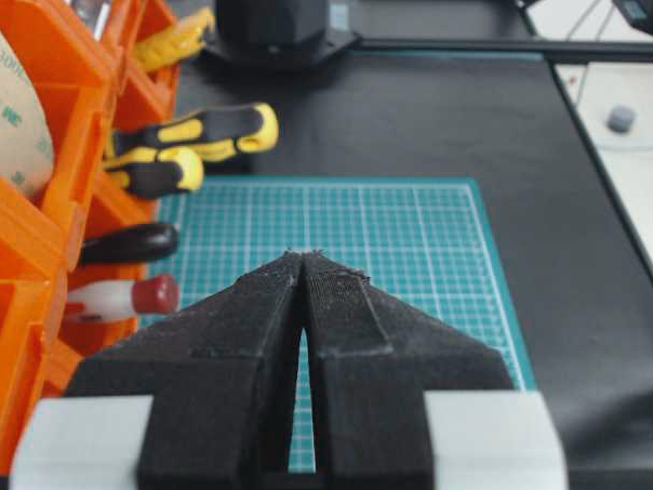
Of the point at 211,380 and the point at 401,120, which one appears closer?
the point at 211,380

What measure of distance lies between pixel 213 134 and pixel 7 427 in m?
0.224

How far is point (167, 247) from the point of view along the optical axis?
331 mm

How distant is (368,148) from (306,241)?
13.8 cm

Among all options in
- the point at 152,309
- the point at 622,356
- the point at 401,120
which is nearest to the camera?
the point at 152,309

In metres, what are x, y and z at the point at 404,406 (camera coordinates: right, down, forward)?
(0.008, 0.016, 0.070)

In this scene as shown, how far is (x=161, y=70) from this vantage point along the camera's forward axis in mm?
466

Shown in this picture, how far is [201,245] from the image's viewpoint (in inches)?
21.80

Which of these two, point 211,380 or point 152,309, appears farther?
point 152,309

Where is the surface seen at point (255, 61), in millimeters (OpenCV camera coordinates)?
(-73, -191, 710)

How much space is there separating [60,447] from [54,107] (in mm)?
248

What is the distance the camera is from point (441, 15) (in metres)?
0.842

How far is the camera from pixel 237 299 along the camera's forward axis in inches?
4.34

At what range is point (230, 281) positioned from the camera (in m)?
0.530

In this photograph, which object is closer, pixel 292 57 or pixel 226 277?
pixel 226 277

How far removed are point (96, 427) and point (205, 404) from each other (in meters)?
0.011

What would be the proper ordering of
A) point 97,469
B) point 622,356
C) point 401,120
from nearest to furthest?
point 97,469 → point 622,356 → point 401,120

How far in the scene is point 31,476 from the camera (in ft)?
0.204

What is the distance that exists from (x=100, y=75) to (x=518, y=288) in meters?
0.378

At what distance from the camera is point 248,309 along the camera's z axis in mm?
102

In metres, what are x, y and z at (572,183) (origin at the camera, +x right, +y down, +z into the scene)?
(0.228, -0.057, 0.640)

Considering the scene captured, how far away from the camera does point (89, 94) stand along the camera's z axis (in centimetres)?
27.7

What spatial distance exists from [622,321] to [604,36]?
1.579ft
